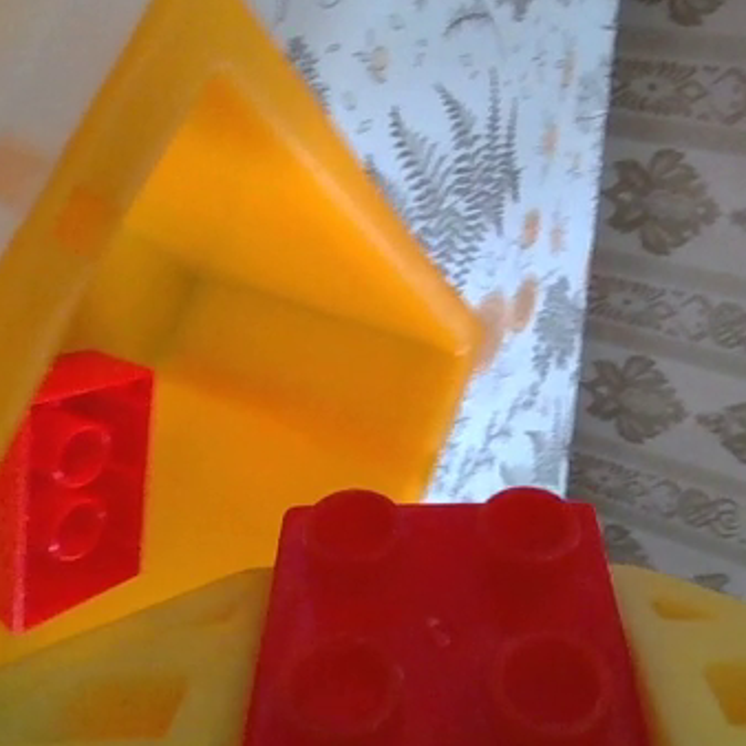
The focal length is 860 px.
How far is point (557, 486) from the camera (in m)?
0.55
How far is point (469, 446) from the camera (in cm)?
40.9
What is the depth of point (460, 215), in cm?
34.5
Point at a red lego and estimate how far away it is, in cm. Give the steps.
Pixel: (446, 676)
Endpoints: (261, 654), (627, 654)
Apparent size = 627 - 261 = 366 px
Physical size ~ 3.1 cm
Distance from the camera = focal length * physical size / apparent size = 860 * 3.1 / 366 = 7.3 cm
